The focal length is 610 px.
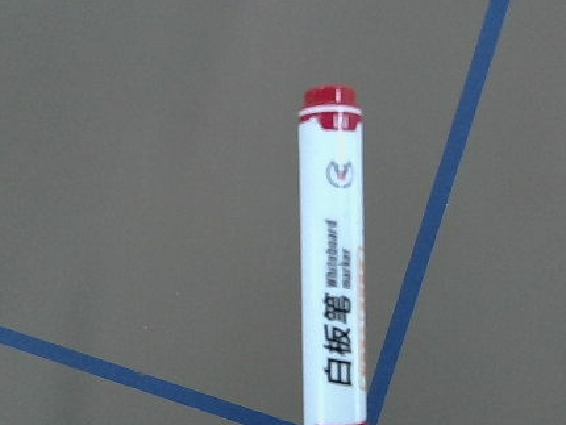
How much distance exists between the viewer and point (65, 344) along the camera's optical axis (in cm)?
36.1

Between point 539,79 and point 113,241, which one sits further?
point 113,241

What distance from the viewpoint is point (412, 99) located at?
13.20 inches

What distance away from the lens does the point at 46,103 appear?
0.362 m

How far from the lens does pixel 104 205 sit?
0.357 metres

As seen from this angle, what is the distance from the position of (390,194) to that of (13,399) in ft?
0.834

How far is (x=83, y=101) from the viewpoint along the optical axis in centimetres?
35.9

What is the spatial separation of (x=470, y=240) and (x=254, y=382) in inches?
5.70

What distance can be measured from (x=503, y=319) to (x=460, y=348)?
2.8cm

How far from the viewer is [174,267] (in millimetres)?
352

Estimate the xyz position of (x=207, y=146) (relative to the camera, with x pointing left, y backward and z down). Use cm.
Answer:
(4.3, -34.9, -3.7)

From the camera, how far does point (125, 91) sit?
35.5 centimetres

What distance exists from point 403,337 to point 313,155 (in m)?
0.230

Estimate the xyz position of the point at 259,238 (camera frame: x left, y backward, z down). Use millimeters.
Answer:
(13, -346, 15)

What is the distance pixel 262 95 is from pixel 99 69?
0.097 metres

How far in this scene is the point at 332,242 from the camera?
12.8cm

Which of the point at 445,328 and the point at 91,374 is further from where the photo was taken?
the point at 91,374

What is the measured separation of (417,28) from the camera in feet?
1.098

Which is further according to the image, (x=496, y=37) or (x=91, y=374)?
(x=91, y=374)

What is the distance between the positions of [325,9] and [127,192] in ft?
0.501

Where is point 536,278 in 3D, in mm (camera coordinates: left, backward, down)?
(-137, -329, 36)
